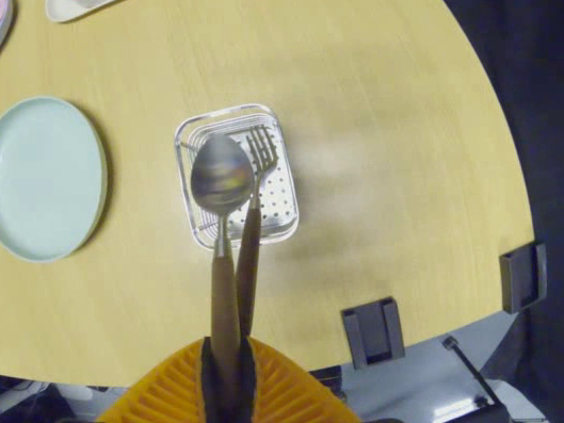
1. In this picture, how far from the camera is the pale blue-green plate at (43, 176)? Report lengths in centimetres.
Approx. 32 cm
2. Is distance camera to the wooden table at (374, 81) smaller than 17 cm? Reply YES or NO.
NO
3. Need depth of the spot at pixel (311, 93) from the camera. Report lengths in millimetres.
Approx. 317 mm
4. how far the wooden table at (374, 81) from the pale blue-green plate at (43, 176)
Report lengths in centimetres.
Approx. 38 cm
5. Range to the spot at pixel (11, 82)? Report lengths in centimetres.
Approx. 32 cm
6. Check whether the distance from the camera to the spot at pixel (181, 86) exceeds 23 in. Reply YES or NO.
NO
